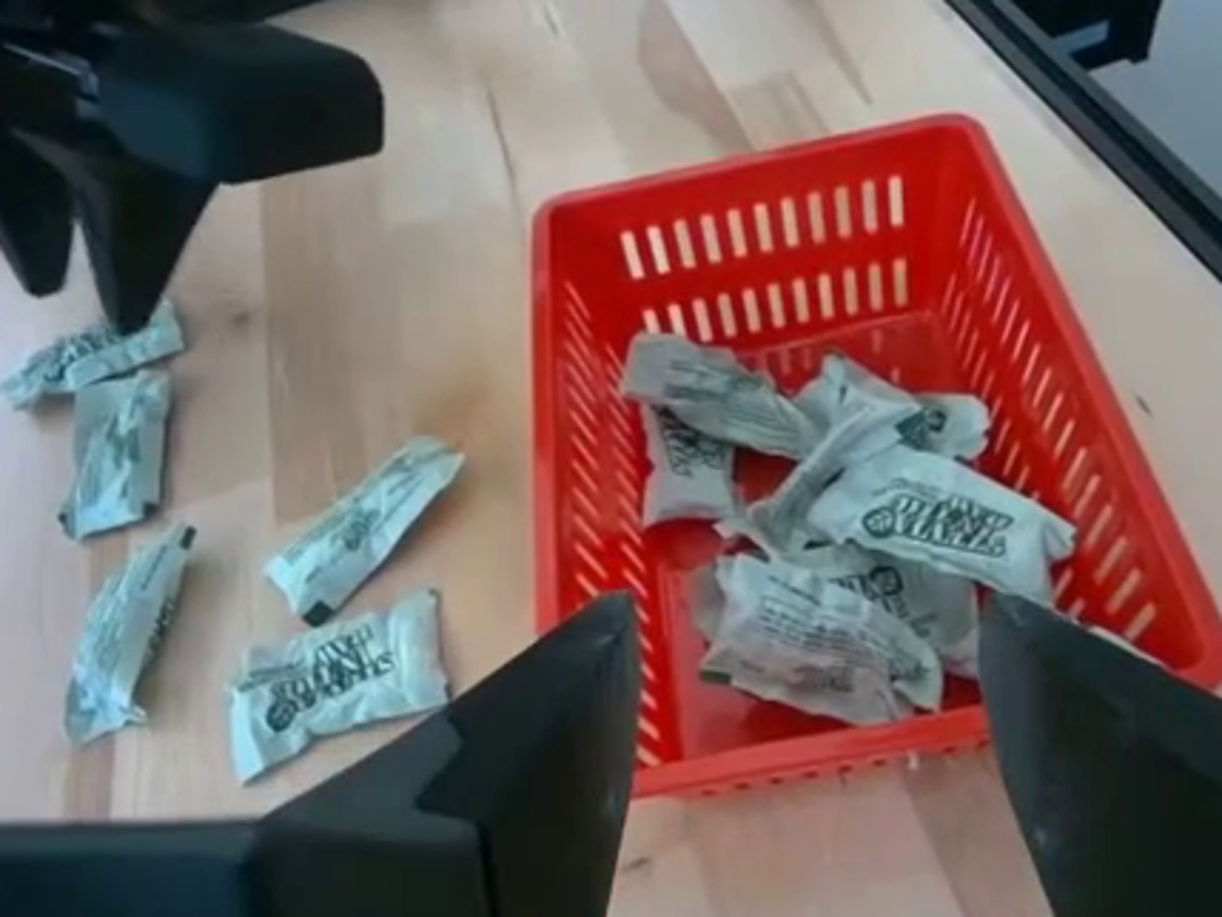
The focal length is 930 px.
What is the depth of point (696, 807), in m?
0.199
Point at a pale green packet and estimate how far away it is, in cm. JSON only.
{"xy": [135, 605], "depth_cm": 23.7}
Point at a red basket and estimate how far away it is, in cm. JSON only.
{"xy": [850, 246], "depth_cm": 24.5}
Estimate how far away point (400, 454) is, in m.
0.264
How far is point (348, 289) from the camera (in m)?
0.313
